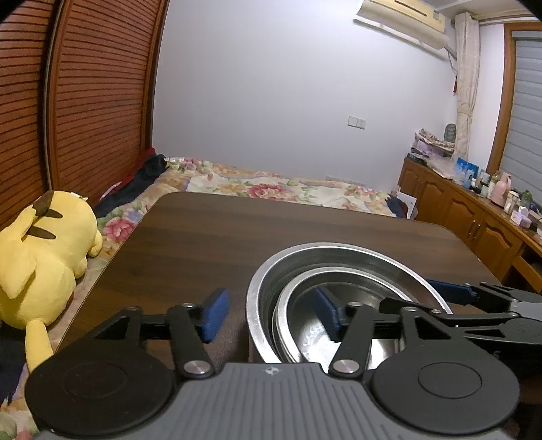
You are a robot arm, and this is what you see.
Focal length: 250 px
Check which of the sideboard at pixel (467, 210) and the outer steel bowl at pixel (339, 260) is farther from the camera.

the sideboard

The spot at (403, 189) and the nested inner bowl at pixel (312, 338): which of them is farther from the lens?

the spot at (403, 189)

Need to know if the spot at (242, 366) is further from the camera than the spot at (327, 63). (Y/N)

N

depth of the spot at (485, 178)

approximately 1.43 m

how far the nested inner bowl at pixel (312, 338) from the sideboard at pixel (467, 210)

approximately 1.73 m

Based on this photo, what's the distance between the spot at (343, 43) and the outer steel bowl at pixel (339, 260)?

approximately 2.30 m

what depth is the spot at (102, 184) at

approximately 0.86 m

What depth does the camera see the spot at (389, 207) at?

approximately 1.41 m

